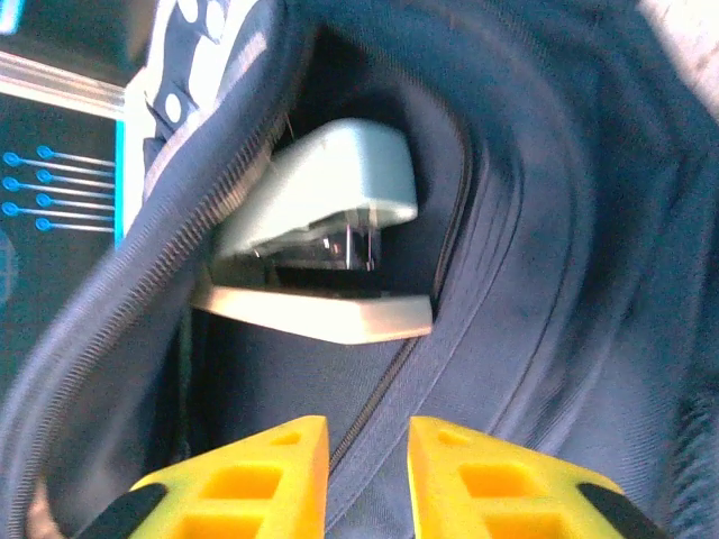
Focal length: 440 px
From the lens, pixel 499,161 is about 133 mm away.
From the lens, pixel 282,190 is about 157 mm away.
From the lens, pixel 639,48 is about 118 mm away.
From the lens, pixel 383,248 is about 168 mm away.
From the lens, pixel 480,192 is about 138 mm away.
